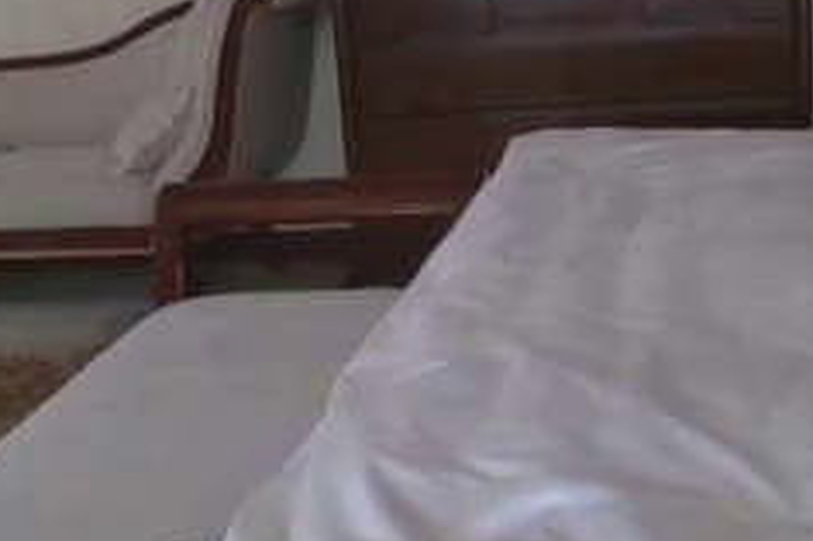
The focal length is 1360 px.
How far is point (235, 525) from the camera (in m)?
0.790
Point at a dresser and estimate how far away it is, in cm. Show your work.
Pixel: (470, 43)
Edge pixels: (338, 67), (812, 30)
Size in the image = √((812 − 338)² + (67 − 30)²) = 475 px
Actual size ≈ 114.1 cm
Distance = focal length × actual size / size in the image = 1360 × 114.1 / 475 = 326.7 cm
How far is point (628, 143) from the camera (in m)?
1.773
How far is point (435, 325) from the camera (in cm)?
108.1
